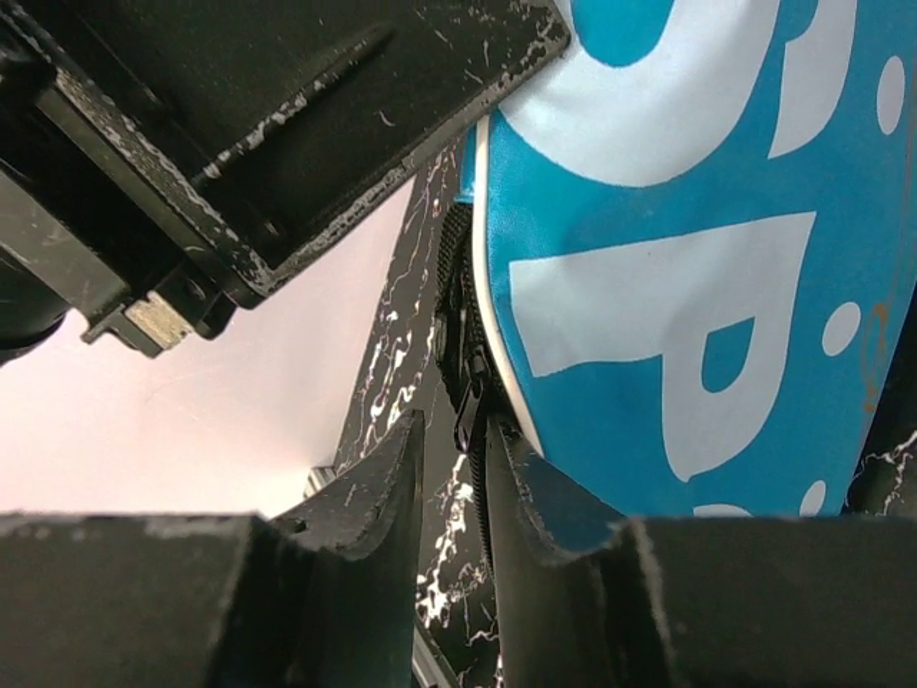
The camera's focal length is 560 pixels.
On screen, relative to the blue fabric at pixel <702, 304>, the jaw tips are lower.
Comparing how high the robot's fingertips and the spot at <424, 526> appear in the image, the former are higher.
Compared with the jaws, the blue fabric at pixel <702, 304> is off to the right.
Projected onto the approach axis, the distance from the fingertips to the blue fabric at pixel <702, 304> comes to 31 millimeters.
